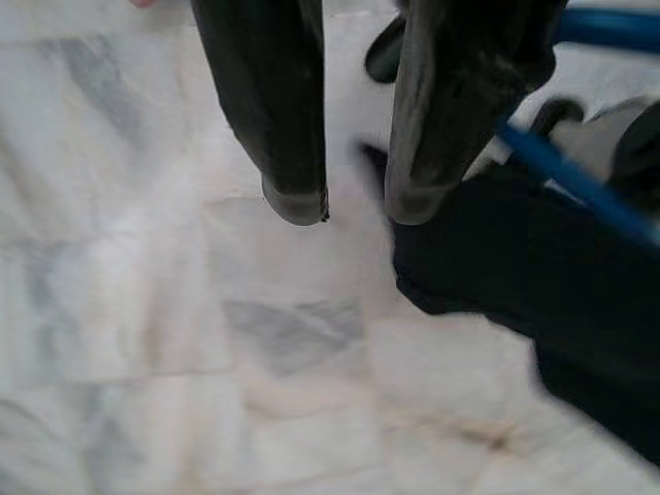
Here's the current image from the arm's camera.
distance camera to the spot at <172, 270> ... 70.9 cm
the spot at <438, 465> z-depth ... 81.7 cm
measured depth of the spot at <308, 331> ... 72.8 cm
